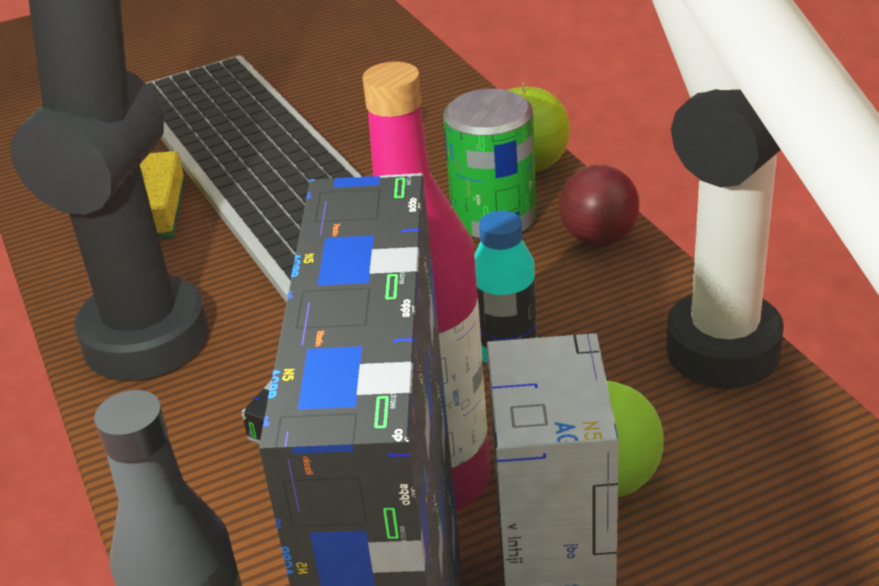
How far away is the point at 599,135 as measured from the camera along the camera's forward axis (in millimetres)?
2429

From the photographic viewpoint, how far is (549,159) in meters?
1.11

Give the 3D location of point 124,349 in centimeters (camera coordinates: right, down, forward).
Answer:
(-23.5, 4.2, 92.5)

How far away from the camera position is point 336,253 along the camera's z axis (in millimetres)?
563

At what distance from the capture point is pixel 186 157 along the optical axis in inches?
46.66

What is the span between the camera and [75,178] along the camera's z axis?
841 mm

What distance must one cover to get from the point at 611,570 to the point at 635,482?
0.12 metres

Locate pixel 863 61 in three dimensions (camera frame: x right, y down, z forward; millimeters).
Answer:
(886, -483, 2587)

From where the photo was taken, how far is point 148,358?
93.1 centimetres

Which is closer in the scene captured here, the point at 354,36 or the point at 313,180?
the point at 313,180

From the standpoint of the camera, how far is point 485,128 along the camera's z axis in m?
0.99

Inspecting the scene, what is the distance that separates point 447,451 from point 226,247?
0.45 meters

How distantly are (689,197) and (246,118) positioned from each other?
1186 millimetres

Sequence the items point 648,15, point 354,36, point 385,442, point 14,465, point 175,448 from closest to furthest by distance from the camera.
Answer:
point 385,442
point 175,448
point 354,36
point 14,465
point 648,15

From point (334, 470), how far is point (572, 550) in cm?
23.3

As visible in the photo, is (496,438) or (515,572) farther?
(515,572)

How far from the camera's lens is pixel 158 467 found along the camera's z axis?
574mm
